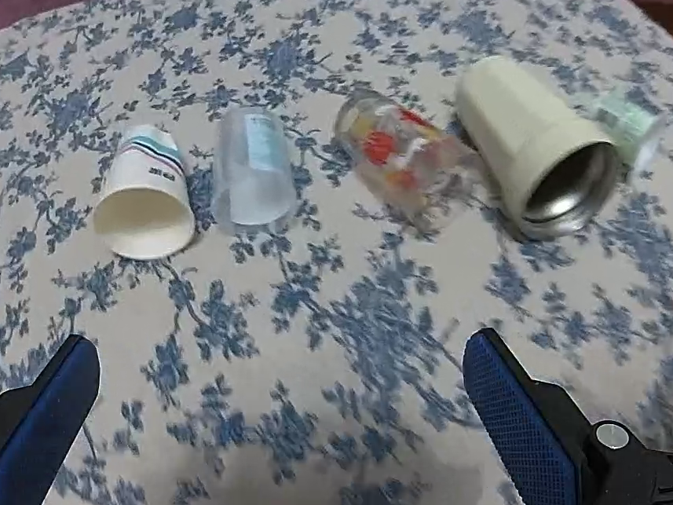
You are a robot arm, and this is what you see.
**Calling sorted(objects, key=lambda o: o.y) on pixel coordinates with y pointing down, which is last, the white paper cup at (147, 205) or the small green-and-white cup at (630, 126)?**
the white paper cup

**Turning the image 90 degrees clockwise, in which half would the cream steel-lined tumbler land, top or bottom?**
bottom

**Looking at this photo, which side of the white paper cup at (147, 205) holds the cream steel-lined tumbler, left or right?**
right

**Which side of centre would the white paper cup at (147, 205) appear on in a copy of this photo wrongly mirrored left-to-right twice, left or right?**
left

